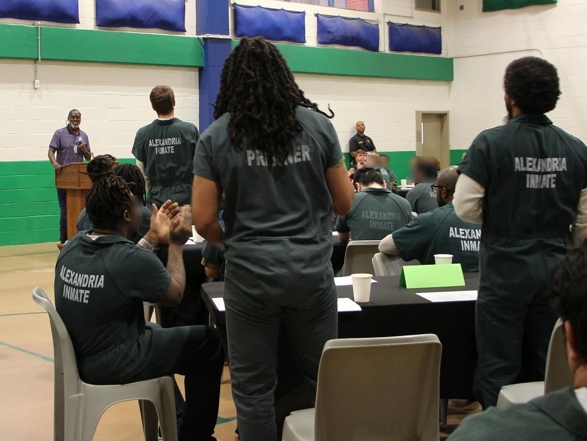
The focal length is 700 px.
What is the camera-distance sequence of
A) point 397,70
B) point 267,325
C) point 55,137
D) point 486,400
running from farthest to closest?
point 397,70, point 55,137, point 486,400, point 267,325

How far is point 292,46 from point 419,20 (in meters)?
3.30

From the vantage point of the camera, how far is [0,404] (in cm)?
338

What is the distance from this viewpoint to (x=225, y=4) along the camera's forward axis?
33.2 feet

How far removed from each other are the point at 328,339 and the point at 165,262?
1544mm

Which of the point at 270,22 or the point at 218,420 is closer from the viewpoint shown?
the point at 218,420

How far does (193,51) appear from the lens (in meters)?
10.0

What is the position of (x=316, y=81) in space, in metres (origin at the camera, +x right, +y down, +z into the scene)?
(0.39, -2.33, 11.79)

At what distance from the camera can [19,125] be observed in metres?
8.67

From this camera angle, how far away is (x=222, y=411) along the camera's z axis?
324 centimetres

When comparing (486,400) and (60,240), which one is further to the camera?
(60,240)

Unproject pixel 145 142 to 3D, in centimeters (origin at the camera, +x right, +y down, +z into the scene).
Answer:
(-97, -51, 461)

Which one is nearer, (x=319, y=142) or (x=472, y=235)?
(x=319, y=142)

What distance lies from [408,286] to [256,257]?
3.23 feet

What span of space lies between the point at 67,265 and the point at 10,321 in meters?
3.08

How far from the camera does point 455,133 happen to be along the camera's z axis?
1384cm

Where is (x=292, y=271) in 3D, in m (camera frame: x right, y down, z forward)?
(0.00, 0.14, 1.94)

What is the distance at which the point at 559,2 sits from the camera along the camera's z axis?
39.5 ft

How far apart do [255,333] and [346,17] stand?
424 inches

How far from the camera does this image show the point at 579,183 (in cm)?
233

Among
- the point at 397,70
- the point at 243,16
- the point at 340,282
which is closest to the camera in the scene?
the point at 340,282

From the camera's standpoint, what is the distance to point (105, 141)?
368 inches

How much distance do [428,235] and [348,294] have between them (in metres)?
0.65
